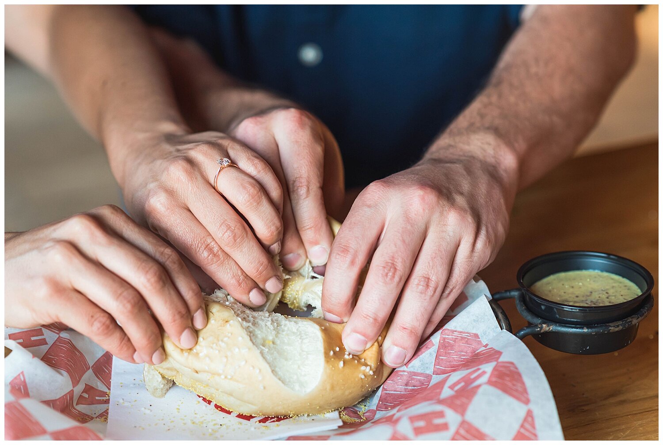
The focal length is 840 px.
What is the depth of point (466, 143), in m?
0.494
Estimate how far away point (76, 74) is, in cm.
59.4
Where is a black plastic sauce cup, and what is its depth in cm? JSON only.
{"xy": [578, 318], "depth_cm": 40.1}
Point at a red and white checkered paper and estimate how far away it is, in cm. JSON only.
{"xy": [402, 409], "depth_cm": 38.1}
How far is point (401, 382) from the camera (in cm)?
41.5
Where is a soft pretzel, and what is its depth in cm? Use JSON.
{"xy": [271, 356], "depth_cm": 40.5}
